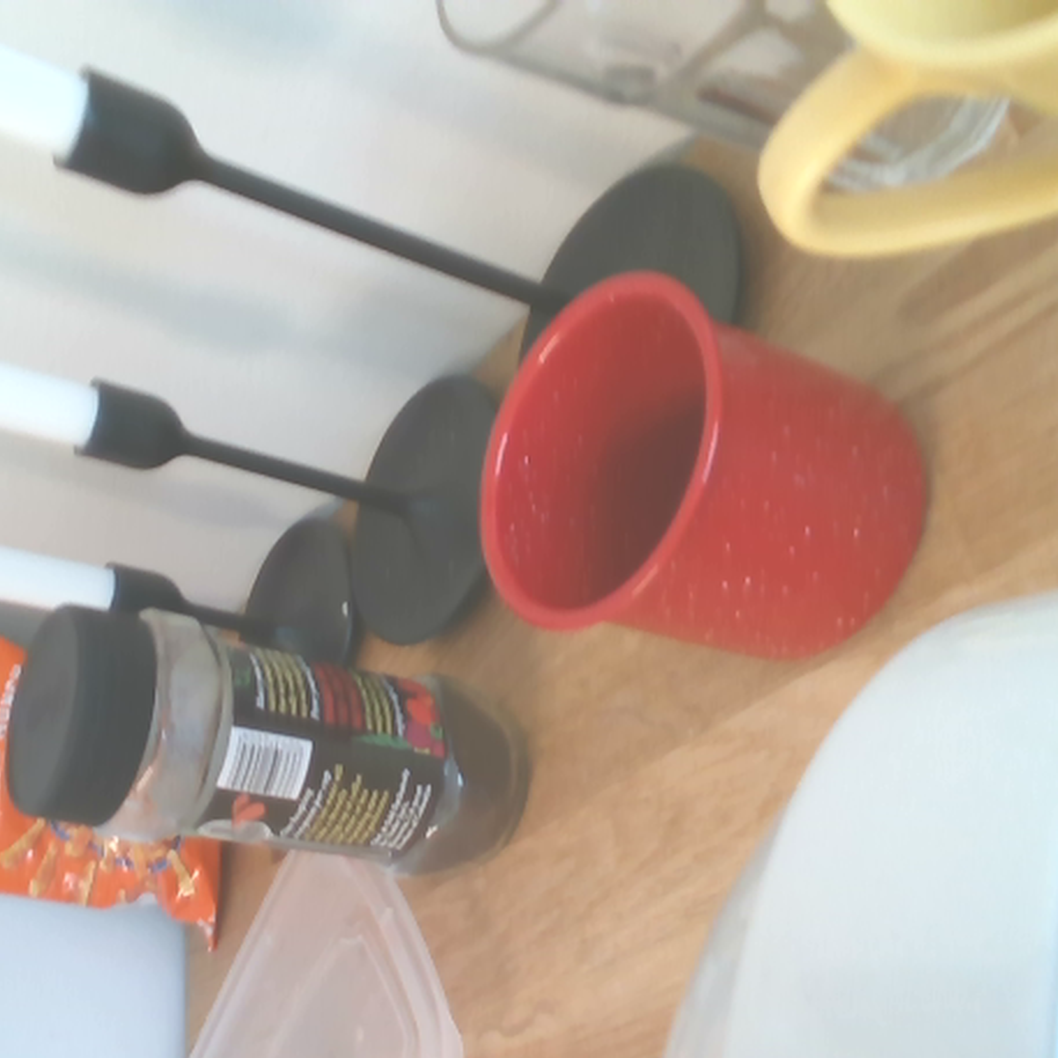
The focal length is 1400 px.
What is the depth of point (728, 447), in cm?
29.4
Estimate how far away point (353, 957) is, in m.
0.51
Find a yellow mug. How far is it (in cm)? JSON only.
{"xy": [922, 47], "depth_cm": 22.7}
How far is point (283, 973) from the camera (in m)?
0.56
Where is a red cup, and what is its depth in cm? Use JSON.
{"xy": [695, 485], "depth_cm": 29.5}
